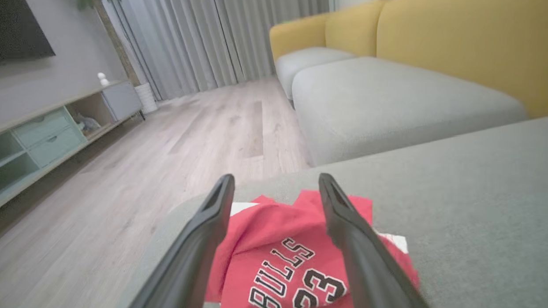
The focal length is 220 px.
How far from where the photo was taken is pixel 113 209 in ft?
3.634

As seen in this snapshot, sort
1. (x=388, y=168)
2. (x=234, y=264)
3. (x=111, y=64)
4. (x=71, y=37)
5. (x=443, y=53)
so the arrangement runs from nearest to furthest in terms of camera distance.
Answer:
(x=234, y=264) < (x=388, y=168) < (x=443, y=53) < (x=71, y=37) < (x=111, y=64)

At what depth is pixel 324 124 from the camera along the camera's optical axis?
0.703 metres

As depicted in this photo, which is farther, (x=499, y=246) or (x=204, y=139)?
(x=204, y=139)

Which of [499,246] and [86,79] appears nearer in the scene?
[499,246]

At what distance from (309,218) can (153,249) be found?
0.301 m

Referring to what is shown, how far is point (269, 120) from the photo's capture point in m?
1.733

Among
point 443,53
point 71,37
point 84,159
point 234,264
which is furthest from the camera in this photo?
point 71,37

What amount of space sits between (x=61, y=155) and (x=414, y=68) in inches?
89.10

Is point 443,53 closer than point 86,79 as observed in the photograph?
Yes

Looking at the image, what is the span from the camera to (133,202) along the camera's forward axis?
1124mm

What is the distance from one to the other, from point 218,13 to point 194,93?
1188 mm

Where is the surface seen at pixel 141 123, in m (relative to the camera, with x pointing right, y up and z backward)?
(-1.559, 0.358, -2.531)

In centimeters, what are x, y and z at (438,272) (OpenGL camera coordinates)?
(16.3, -11.8, -20.1)

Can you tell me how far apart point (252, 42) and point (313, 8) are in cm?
98.5

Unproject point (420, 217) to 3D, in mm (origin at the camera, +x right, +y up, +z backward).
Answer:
(182, -79, -258)

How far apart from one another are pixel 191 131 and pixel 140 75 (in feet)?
7.028

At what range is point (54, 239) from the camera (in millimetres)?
989

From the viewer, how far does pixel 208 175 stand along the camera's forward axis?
119.8 cm

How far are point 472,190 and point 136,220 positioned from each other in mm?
1193

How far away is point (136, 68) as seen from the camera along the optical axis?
3237 mm

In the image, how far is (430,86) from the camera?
69.7 centimetres

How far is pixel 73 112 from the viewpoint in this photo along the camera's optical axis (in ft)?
6.477
